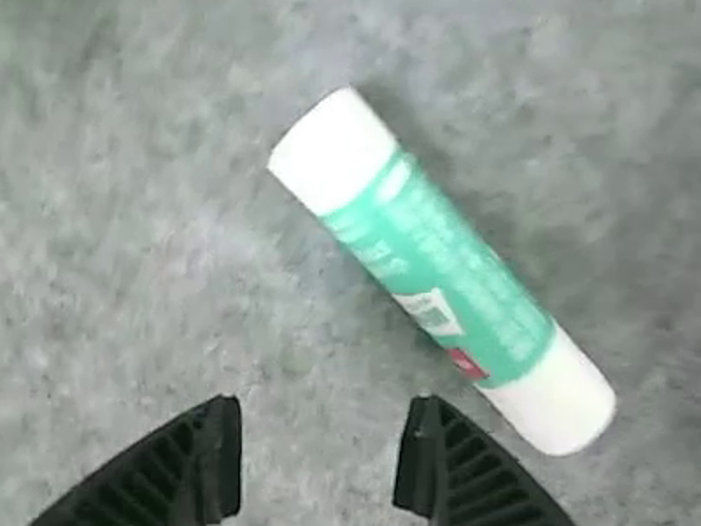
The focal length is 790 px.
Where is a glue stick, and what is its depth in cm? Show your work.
Pixel: (440, 272)
Endpoints: (300, 118), (601, 434)
Size in the image = √((601 - 300)² + (434 - 118)²) = 436 px
Actual size ≈ 8.6 cm
Distance from the camera = focal length × actual size / size in the image = 790 × 8.6 / 436 = 15.6 cm
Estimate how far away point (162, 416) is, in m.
0.17
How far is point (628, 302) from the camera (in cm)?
16.9
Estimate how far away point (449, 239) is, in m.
0.15
